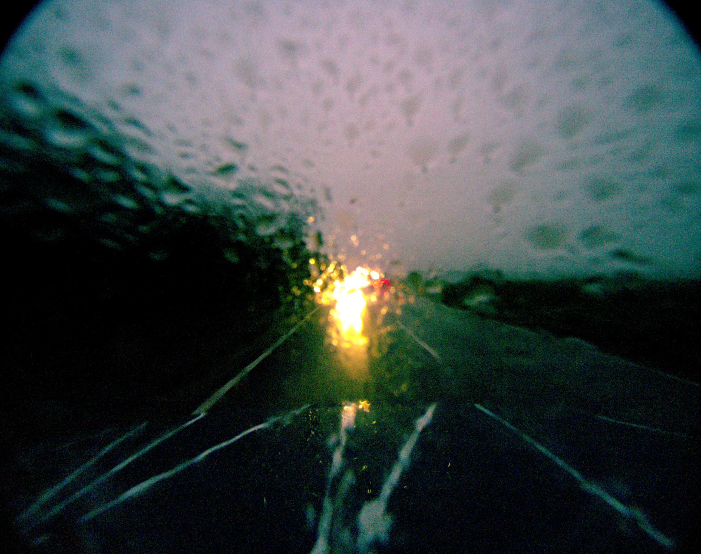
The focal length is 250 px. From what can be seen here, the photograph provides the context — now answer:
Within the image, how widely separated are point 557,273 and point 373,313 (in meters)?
9.11

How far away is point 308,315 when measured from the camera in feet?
35.9

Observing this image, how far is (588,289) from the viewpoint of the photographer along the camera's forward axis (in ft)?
147

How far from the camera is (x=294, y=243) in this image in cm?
2836

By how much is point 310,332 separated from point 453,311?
7681mm

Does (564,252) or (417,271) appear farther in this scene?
(417,271)

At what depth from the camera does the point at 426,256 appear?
248 cm

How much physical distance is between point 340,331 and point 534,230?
6.21 m

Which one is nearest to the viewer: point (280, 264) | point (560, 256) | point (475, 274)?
point (560, 256)

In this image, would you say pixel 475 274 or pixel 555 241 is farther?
pixel 475 274

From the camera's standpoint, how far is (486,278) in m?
17.5

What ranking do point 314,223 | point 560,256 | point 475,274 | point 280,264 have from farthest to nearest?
point 280,264 > point 314,223 > point 475,274 > point 560,256

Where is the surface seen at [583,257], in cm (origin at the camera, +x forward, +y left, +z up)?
(187, -176, 17)

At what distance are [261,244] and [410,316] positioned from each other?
12379 millimetres

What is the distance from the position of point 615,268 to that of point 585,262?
291 millimetres

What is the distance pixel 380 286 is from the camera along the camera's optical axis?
3287 cm

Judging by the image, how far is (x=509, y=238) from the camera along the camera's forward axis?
2.19m

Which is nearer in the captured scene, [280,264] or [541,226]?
[541,226]

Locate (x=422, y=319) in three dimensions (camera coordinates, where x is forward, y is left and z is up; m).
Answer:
(9.59, -2.74, -1.56)

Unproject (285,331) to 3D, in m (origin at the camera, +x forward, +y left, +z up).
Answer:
(8.23, 2.21, -1.74)

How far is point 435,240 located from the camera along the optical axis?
236 cm

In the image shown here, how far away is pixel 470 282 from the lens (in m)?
18.7

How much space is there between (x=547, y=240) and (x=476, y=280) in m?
17.5
